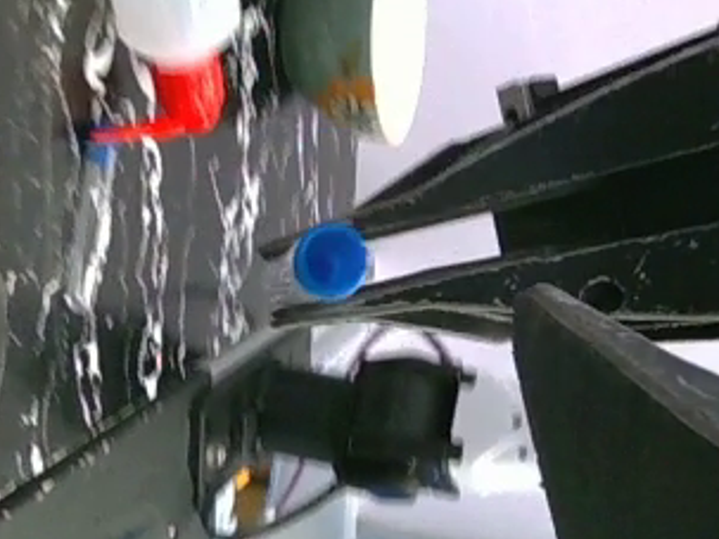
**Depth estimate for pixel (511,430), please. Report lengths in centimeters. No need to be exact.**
58 cm

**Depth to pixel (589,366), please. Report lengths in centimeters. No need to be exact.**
12 cm

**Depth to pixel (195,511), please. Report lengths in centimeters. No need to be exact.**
58 cm

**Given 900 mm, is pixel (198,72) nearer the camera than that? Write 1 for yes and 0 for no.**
1

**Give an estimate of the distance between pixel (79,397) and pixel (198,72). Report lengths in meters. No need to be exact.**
0.17 m

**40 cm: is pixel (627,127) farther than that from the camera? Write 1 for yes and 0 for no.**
0

